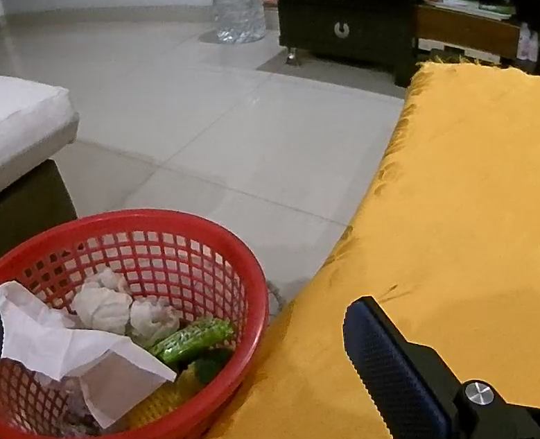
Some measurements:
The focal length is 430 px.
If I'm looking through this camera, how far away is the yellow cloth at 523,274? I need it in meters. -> It's roughly 0.267 meters from the lens.
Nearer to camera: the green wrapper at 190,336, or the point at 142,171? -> The green wrapper at 190,336 is nearer the lens.
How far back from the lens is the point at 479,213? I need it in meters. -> About 0.316 meters from the camera.
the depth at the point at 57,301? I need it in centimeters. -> Somewhere near 31.5 centimeters.
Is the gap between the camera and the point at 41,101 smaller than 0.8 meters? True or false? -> True
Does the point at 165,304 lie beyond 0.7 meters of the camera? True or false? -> False
